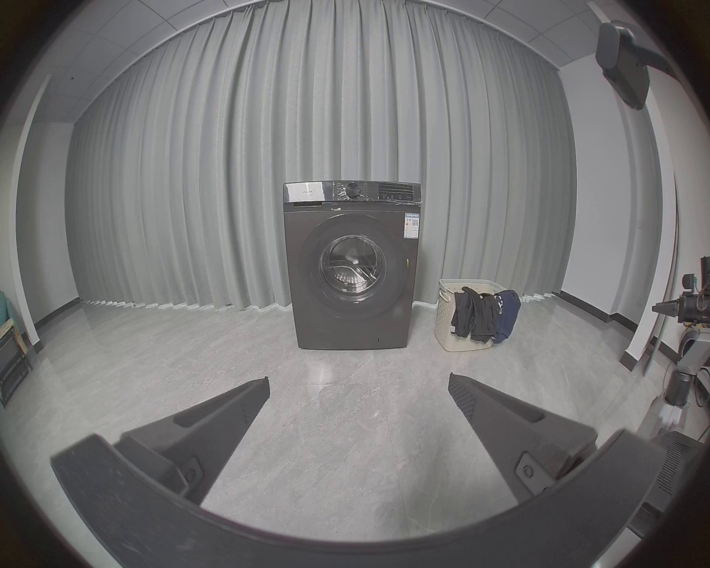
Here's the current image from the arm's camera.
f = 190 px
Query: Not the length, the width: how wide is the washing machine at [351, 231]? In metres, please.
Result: roughly 0.577 meters
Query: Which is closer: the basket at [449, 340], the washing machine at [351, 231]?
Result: the washing machine
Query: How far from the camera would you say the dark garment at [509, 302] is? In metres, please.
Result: roughly 0.806 meters
